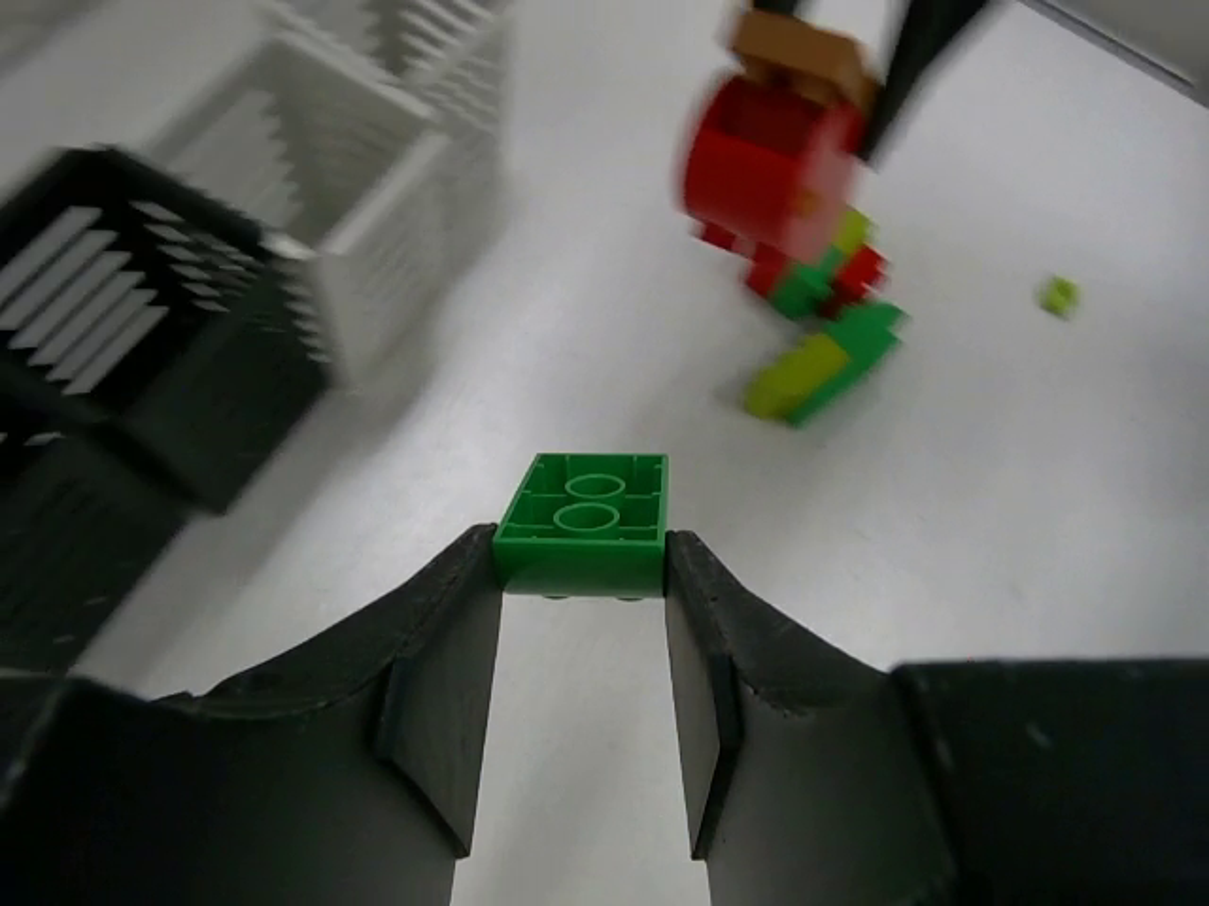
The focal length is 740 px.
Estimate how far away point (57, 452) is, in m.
0.213
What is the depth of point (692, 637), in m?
0.097
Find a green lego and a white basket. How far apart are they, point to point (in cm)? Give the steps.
Green lego: at (580, 533), depth: about 13.8 cm
White basket: at (325, 151), depth: about 33.1 cm
Offset in the image plane: about 19.6 cm
Depth offset = 33.1 - 13.8 = 19.3 cm
Distance = sqrt(offset in the image plane^2 + depth offset^2) = sqrt(19.6^2 + 19.3^2) = 27.5 cm
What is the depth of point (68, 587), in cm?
25.6
